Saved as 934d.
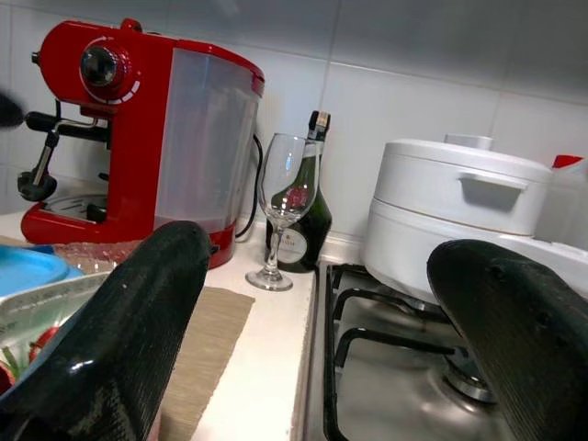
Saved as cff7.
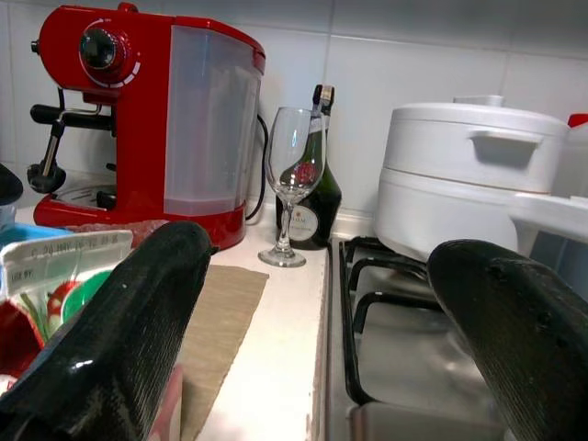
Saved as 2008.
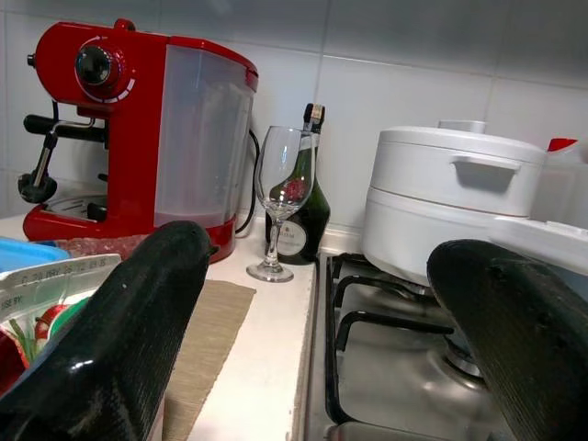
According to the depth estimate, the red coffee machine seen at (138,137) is 0.438 m from the camera.
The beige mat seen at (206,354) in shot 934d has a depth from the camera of 0.306 m.
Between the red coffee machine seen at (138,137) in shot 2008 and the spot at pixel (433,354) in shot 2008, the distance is 0.395 m.
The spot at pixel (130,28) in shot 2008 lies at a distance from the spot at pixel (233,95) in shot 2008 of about 0.190 m.
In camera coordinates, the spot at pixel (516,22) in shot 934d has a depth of 0.574 m.
